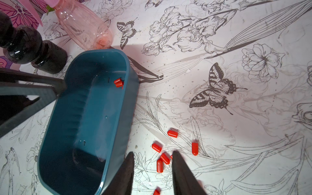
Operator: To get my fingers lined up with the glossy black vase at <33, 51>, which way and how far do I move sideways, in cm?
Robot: 32.3 cm left
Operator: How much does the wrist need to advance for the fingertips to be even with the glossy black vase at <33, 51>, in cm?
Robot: ~24.7 cm
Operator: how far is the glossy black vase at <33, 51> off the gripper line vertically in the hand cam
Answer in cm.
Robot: 5.7 cm up
